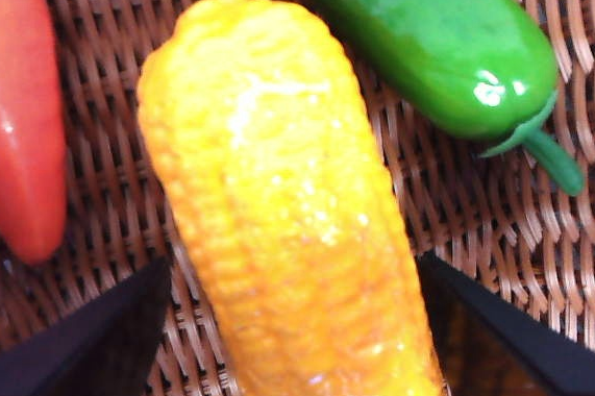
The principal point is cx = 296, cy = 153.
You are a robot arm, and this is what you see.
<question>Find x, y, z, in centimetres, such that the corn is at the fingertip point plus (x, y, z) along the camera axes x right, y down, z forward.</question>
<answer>(-0.4, -2.0, -3.5)</answer>
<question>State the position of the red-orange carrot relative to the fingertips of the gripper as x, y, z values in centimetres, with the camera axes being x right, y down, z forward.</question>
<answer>(-6.6, -4.4, -1.8)</answer>
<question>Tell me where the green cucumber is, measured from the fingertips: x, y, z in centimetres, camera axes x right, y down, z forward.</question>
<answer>(2.6, -6.0, -1.6)</answer>
